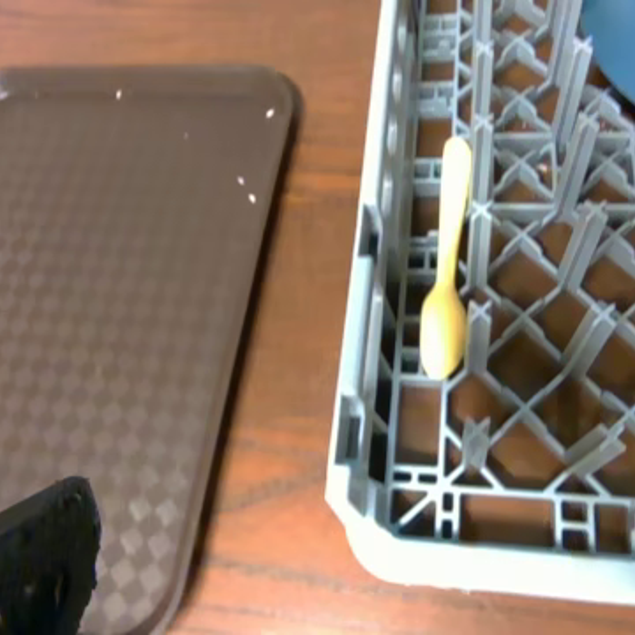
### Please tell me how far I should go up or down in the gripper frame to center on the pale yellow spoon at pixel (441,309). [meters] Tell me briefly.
You'd move 0.059 meters down.

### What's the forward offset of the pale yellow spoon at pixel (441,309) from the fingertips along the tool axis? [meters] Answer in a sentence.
Along the tool axis, the pale yellow spoon at pixel (441,309) sits beyond the tool tip by 0.221 meters.

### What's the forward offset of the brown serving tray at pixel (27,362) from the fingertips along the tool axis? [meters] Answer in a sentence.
Along the tool axis, the brown serving tray at pixel (27,362) sits beyond the tool tip by 0.260 meters.

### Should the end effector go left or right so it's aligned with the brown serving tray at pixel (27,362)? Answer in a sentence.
To grasp the brown serving tray at pixel (27,362), the jaws have to slide left.

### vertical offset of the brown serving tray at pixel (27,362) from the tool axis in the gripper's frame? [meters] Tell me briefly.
Shift 0.116 meters down.

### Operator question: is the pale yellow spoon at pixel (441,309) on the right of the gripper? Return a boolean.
true

